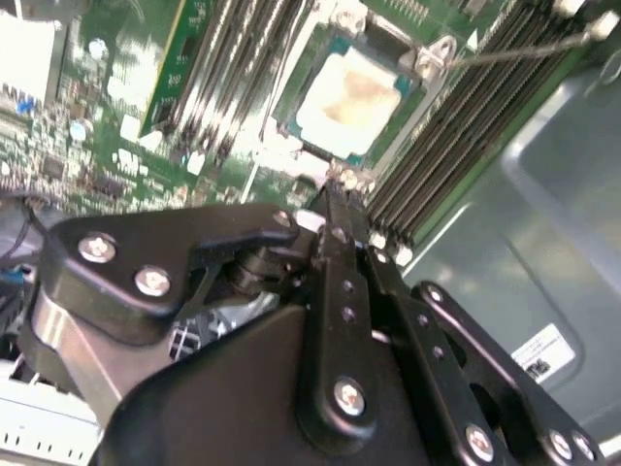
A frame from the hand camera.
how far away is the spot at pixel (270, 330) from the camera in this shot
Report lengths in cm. About 7.7 centimetres
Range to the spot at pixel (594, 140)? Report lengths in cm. About 17.0 centimetres
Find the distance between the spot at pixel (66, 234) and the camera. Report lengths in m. About 0.068 metres
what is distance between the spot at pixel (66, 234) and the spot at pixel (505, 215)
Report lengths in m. About 0.195 metres
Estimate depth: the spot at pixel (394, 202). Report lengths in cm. About 23.3 centimetres
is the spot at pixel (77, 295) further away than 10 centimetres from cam No
